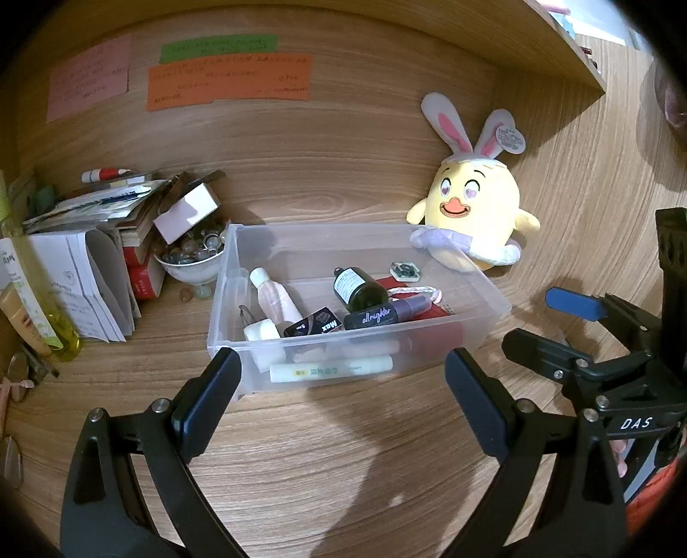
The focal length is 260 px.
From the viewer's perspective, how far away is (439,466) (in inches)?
6.33

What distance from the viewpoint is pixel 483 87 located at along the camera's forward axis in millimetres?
317

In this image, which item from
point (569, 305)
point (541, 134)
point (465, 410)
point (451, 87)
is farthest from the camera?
point (451, 87)

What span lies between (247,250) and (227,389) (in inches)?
8.50

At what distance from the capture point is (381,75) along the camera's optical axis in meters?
0.28

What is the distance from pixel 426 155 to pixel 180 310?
16.38 inches

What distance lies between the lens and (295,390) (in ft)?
0.69

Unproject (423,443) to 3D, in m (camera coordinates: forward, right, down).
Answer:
(0.179, 0.066, 0.136)

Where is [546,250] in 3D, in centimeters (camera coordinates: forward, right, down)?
(31.2, 30.8, -4.1)

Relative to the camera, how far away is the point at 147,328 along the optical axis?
0.23 meters

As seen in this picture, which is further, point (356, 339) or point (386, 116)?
point (386, 116)

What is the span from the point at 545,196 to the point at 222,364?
0.43 metres

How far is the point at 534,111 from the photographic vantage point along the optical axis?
10.42 inches

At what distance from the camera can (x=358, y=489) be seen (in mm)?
145

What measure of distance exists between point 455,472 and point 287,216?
14.45 inches

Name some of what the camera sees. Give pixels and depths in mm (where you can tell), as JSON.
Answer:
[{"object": "clear bin", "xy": [494, 307]}, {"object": "counter", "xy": [326, 464], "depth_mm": 160}]

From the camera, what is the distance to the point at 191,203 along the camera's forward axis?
0.787 ft

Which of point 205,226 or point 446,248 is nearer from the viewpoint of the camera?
point 205,226
